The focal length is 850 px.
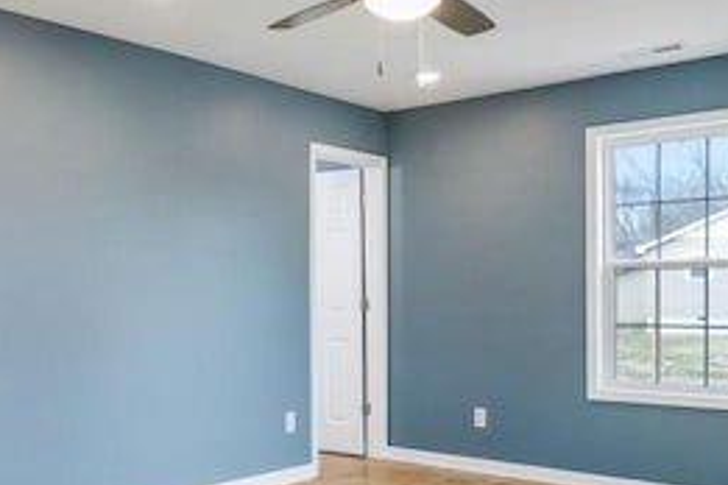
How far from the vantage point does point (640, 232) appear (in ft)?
18.3

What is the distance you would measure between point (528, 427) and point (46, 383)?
3.20 m

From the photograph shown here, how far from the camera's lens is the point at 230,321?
511 cm

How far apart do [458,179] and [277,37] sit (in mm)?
2065

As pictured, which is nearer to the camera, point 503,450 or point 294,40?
point 294,40

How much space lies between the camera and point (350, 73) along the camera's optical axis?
211 inches

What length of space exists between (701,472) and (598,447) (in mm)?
598

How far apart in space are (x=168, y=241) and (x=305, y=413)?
5.33 ft

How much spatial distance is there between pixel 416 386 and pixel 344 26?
9.40ft

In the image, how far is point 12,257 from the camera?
3929 mm

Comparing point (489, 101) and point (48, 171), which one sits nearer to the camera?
point (48, 171)

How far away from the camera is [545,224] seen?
19.0ft

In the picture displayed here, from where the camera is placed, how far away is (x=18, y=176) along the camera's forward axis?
13.0ft

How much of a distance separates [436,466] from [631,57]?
2.95m

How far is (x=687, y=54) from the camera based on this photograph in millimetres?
5201

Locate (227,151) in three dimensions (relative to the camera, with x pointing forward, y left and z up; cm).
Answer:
(516, 84, 54)

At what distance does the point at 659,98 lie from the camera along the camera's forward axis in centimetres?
545

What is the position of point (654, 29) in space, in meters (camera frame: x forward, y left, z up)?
(4.69, -1.45, 1.08)

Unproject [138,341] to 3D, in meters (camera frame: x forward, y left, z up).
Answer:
(4.52, 1.24, -0.54)

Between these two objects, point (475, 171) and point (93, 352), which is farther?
point (475, 171)

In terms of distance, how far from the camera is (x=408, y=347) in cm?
631
